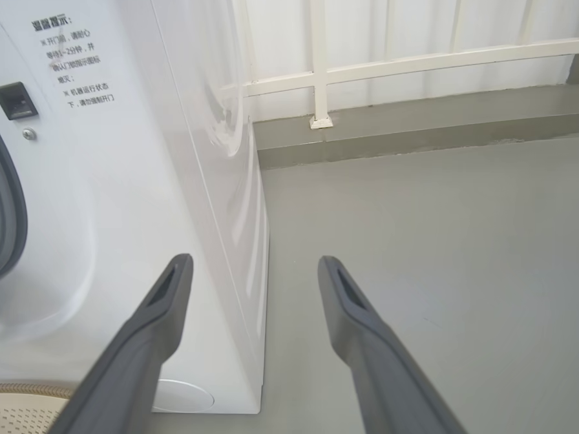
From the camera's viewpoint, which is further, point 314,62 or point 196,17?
point 314,62

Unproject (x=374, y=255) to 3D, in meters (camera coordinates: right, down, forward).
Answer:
(0.172, 0.078, 0.675)

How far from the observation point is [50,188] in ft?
0.713

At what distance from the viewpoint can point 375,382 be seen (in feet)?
0.217

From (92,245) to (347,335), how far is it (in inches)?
8.85

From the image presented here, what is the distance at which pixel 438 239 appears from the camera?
69.4cm

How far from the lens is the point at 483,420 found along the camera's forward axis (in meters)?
0.417

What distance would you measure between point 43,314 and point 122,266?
15.9 centimetres

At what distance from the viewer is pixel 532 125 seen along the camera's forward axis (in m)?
0.951

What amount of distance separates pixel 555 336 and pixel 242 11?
0.922m

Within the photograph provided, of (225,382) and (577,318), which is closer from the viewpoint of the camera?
(225,382)

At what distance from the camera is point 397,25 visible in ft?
2.855

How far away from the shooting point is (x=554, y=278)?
58.3 centimetres

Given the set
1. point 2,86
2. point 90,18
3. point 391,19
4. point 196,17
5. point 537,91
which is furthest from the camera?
point 537,91

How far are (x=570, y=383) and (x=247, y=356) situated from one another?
0.420 metres

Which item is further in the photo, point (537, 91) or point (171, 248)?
point (537, 91)

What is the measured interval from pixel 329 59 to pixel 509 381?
82.8 cm

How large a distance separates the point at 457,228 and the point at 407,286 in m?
0.202

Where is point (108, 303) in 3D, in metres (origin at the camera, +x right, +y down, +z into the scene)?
(-0.163, 0.080, 0.270)

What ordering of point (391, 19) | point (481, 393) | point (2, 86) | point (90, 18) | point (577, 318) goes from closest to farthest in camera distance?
1. point (90, 18)
2. point (2, 86)
3. point (481, 393)
4. point (577, 318)
5. point (391, 19)

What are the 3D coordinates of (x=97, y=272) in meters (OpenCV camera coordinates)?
(-0.159, 0.047, 0.245)

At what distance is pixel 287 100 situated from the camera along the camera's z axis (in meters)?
1.006

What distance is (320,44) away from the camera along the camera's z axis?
0.854 meters
